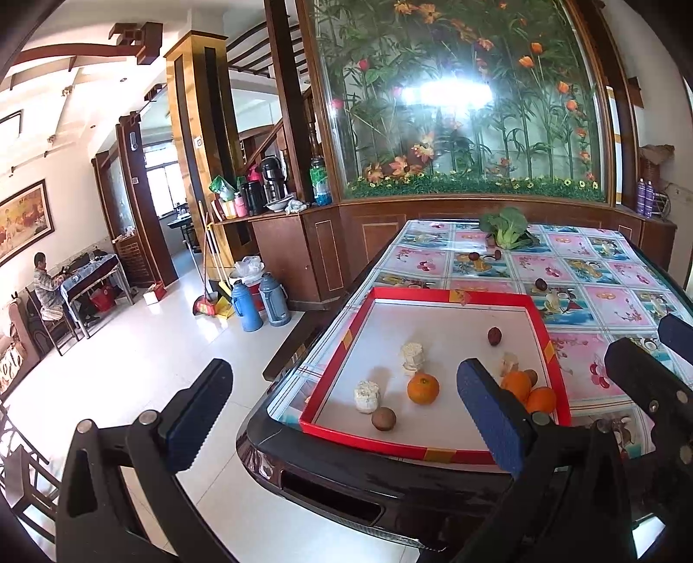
### What's the z-distance of the spot at (x=288, y=248) from the camera?
Approximately 1.72 m

### What distance is the spot at (x=179, y=204) from the camera at?
Approximately 3.88 m

### What depth would a depth sensor at the camera report for the spot at (x=318, y=206)?
Approximately 1.61 m

### Need depth of the spot at (x=510, y=101) from the camera.
Approximately 1.00 m

